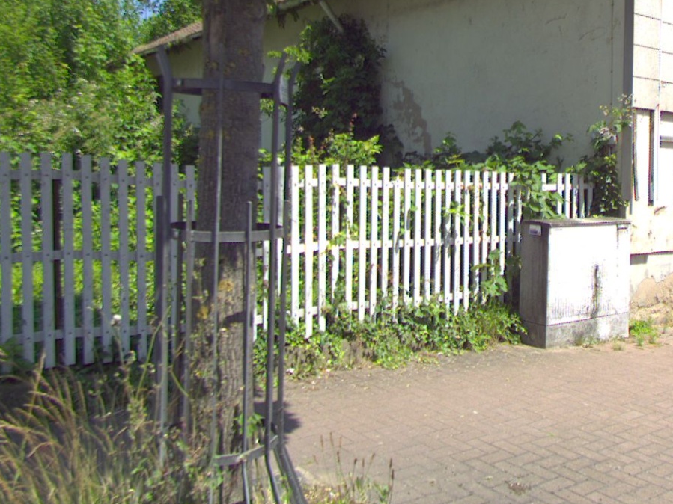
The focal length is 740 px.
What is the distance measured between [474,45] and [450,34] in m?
0.46

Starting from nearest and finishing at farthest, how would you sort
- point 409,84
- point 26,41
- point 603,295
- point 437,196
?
point 437,196 < point 603,295 < point 409,84 < point 26,41

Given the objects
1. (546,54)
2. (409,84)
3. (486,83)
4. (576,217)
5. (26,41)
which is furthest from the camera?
(26,41)

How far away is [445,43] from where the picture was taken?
347 inches

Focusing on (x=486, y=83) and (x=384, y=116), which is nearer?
(x=486, y=83)

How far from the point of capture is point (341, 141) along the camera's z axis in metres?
8.82

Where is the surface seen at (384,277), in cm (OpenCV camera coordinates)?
(38, 19, 577)

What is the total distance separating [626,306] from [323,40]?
5.45 meters

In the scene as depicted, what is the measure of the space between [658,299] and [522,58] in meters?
2.82

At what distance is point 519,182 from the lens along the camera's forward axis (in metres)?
6.47

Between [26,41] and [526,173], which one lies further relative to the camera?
[26,41]

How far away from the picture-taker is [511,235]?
6477mm

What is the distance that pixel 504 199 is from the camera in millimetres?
6398

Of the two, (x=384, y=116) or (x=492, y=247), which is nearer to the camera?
(x=492, y=247)

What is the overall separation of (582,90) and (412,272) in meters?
2.50

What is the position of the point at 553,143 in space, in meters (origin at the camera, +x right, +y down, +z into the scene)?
(2.24, -1.07, 7.41)

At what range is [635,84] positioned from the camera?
21.7 feet

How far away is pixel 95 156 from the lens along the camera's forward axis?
12.3 m

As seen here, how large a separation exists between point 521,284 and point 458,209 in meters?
0.94

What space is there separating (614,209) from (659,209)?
612 mm

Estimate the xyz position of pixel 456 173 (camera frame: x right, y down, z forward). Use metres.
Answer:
(1.01, -0.63, 6.11)

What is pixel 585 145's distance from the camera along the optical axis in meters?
7.18

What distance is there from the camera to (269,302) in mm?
6200
